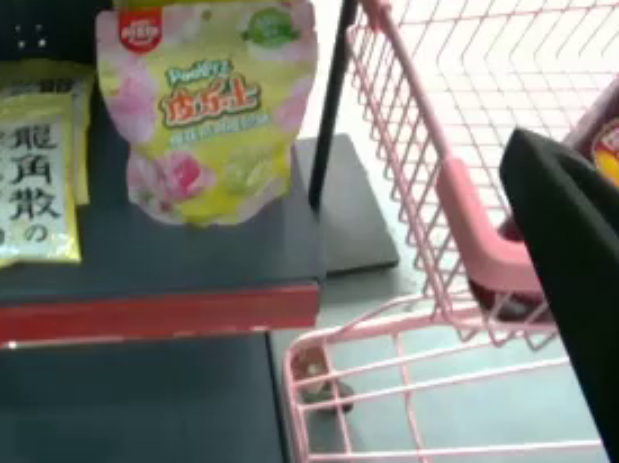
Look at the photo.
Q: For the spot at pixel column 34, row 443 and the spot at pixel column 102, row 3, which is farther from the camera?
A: The spot at pixel column 34, row 443
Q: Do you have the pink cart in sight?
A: Yes
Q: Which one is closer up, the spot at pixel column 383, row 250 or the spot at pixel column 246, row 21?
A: The spot at pixel column 246, row 21
